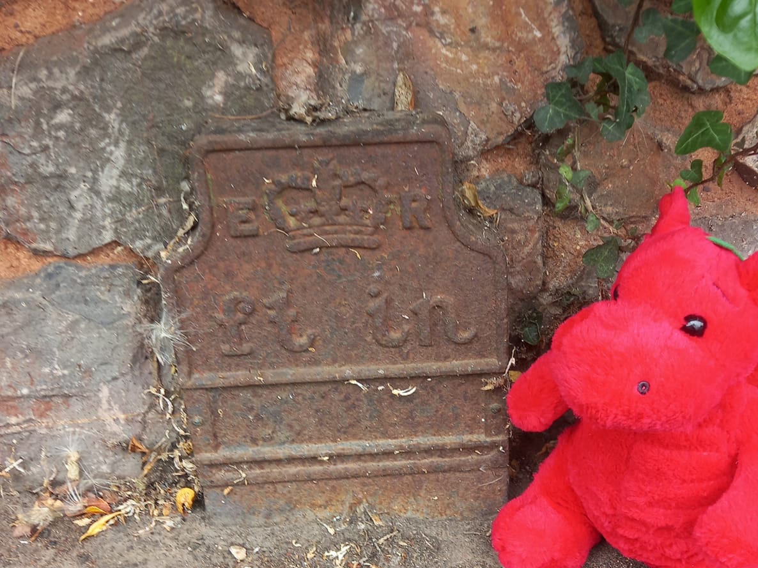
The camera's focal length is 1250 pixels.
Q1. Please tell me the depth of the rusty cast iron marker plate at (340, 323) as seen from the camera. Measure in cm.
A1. ~72.1 centimeters

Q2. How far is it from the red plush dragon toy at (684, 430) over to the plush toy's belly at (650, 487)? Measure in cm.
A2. ~4.1 centimeters

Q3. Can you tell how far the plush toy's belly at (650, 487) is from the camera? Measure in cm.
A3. ~65.9 centimeters

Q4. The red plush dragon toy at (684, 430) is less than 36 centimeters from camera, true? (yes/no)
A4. no

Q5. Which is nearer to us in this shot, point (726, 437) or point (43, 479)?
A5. point (726, 437)

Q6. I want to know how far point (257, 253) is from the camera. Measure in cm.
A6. ~70.3 centimeters

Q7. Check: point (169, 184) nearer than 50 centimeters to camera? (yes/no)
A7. no

